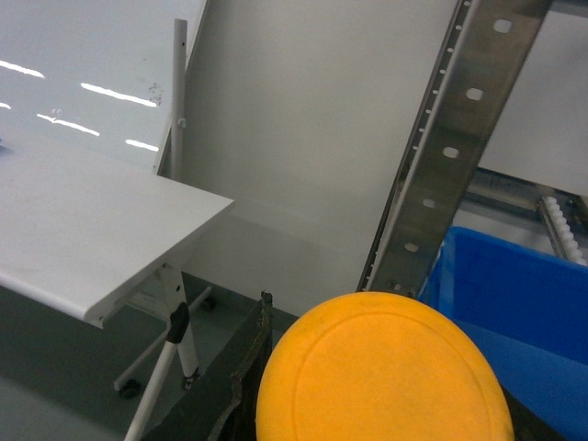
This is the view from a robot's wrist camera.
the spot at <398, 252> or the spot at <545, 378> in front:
The spot at <398, 252>.
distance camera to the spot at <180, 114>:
100 centimeters.
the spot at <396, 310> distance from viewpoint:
7 centimeters.
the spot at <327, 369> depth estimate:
6 centimeters.
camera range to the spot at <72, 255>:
66 centimeters.
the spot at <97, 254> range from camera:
67 centimeters.
